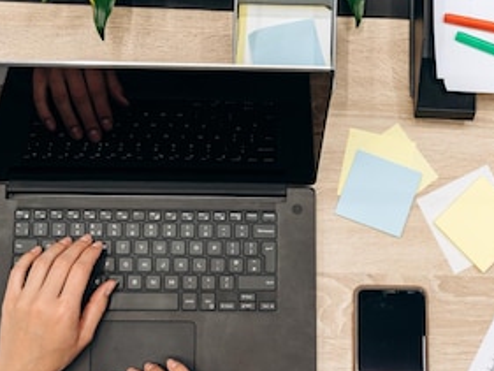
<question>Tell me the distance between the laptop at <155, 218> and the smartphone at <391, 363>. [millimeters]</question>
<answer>Around 275 millimetres, point to point.</answer>
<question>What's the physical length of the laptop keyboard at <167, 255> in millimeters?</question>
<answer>Looks like 260 millimetres.</answer>
